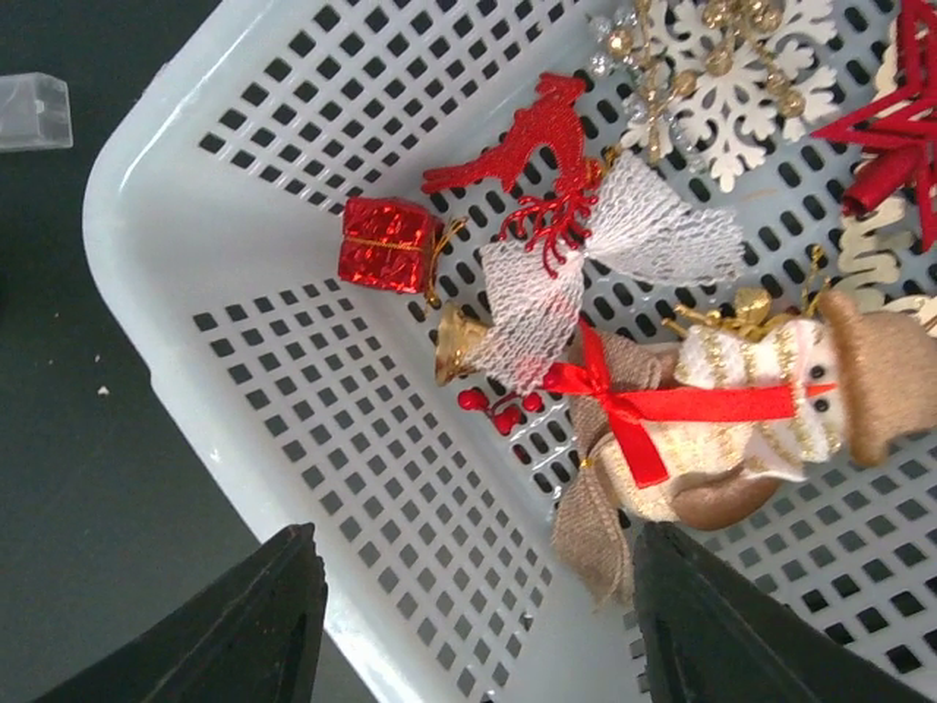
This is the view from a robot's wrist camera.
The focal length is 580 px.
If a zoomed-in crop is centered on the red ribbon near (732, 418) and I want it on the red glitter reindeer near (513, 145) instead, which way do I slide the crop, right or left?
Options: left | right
left

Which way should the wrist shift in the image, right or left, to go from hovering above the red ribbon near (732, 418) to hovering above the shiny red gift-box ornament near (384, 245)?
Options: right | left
left

